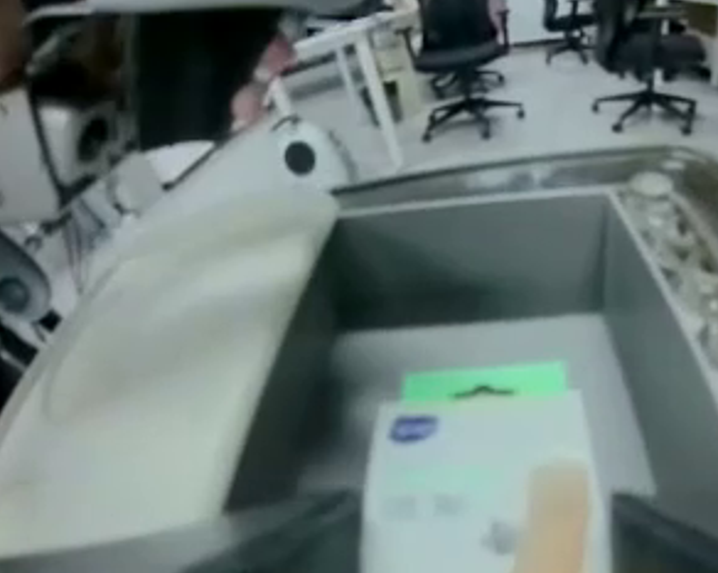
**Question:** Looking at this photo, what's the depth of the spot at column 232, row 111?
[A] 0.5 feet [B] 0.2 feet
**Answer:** [A]

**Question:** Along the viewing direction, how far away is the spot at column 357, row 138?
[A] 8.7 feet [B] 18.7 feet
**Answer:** [A]

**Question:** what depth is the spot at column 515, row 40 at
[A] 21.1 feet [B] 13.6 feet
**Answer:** [B]

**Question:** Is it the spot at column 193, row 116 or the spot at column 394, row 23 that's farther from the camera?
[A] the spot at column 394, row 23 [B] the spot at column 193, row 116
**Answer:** [A]

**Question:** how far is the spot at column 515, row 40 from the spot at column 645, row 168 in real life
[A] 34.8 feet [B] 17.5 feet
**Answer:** [B]

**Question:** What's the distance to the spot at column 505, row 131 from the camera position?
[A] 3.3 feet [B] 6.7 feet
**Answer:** [B]

